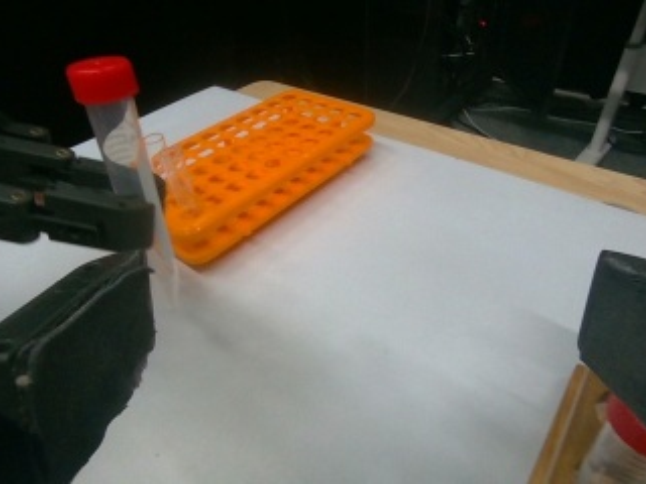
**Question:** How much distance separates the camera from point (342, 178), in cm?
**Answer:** 43.8 cm

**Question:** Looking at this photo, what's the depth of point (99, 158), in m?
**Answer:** 0.505 m

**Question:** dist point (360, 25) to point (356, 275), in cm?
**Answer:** 147.9 cm

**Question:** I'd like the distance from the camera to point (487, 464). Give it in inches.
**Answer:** 8.8 in

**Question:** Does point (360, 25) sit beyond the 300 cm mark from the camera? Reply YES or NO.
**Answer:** NO

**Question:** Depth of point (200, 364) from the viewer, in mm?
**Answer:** 282 mm

